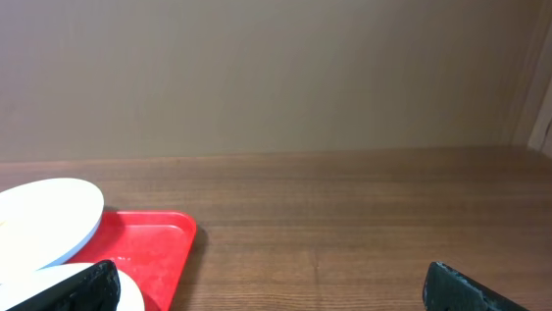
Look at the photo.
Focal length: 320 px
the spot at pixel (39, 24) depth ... 0.52 meters
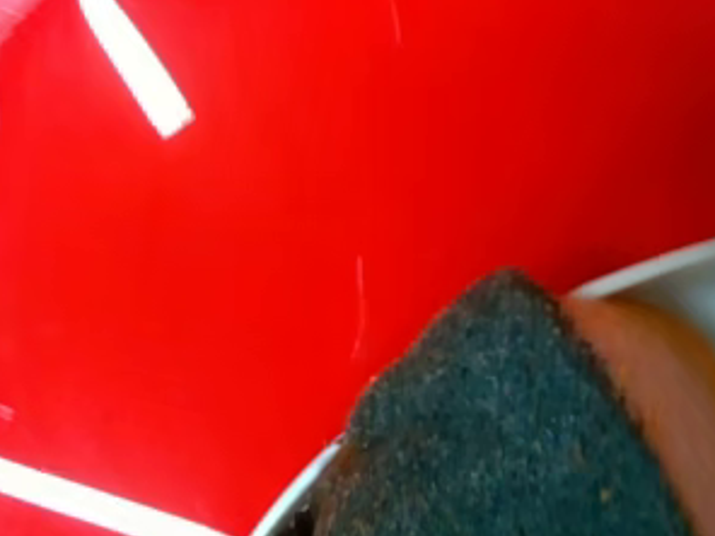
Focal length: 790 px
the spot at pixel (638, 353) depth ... 0.09 meters
